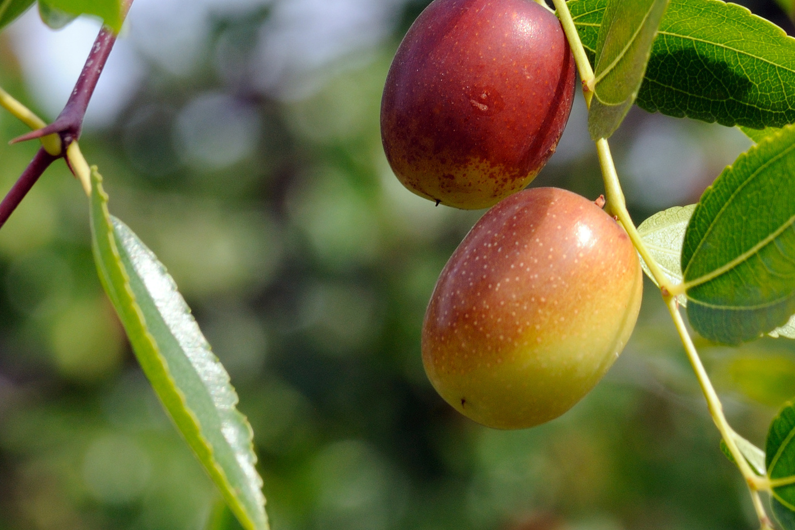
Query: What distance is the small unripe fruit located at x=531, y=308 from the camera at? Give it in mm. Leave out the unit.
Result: 177
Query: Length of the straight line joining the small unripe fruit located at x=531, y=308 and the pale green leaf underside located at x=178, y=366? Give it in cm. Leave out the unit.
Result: 3.6
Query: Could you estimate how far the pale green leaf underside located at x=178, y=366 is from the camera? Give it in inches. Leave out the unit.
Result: 6.5
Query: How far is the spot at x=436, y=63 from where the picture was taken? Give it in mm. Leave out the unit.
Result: 186
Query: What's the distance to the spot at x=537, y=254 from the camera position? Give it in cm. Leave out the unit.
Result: 17.9
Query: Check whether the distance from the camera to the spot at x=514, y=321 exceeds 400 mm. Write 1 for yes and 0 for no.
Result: 0
